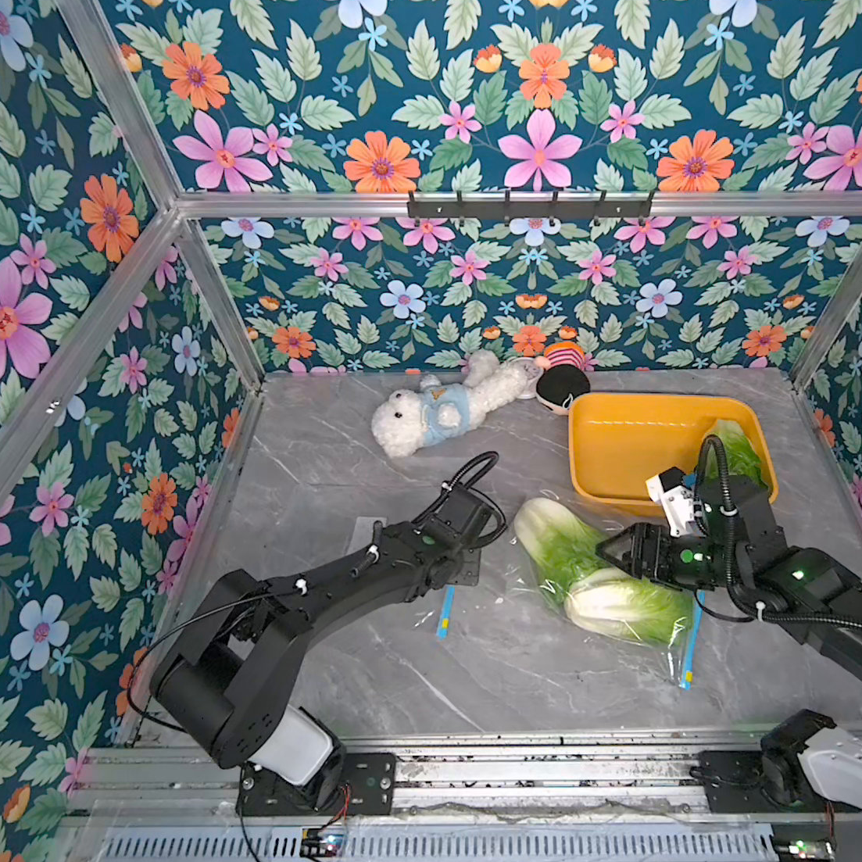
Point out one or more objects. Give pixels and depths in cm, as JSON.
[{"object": "white plush bunny blue shirt", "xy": [403, 422], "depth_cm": 104.0}, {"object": "black striped plush toy", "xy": [563, 376], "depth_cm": 113.4}]
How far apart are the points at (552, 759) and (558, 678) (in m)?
0.104
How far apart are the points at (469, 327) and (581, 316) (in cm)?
22.9
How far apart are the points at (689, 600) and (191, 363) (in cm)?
94.5
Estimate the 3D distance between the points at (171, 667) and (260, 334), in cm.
85.5
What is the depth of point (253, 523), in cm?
100.6
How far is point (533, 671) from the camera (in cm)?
85.1
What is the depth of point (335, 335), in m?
1.186
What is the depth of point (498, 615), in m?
0.904
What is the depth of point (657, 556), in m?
0.666
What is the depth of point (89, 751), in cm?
78.5
